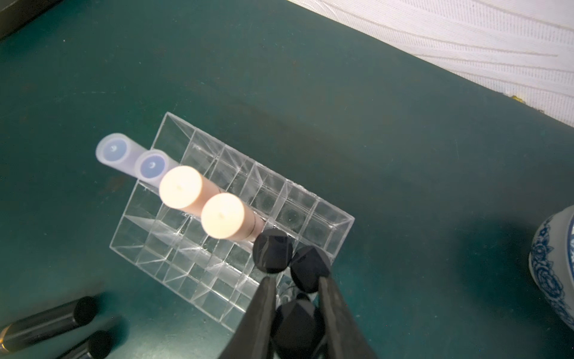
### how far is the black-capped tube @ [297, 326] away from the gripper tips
27 millimetres

